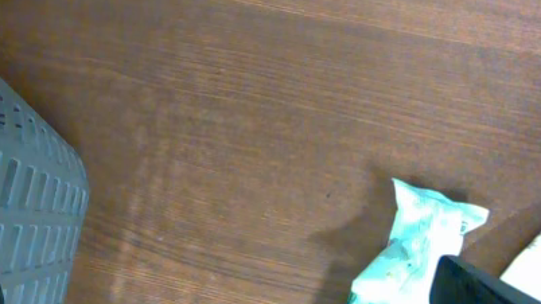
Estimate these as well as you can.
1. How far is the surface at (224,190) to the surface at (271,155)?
Looks like 5.6cm.
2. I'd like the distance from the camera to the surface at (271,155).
42.5cm or so.
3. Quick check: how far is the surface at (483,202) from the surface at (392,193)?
approx 8.2cm
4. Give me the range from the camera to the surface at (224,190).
About 41.6cm from the camera.
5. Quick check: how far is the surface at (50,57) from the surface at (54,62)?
It's about 0.9cm.
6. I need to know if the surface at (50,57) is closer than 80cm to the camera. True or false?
True.
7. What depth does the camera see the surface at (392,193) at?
Approximately 42.1cm.
